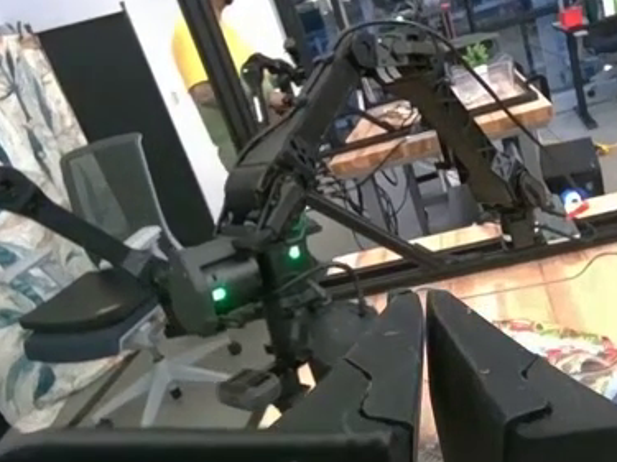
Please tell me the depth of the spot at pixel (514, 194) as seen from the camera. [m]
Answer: Approximately 0.761 meters
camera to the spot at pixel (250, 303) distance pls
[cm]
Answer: Approximately 49.7 centimeters
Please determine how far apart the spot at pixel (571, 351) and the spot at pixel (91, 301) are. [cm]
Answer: Approximately 194.8 centimeters
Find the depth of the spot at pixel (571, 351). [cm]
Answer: Approximately 54.3 centimeters
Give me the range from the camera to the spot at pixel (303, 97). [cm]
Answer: Approximately 54.5 centimeters
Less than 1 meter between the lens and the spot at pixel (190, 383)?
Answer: Nope
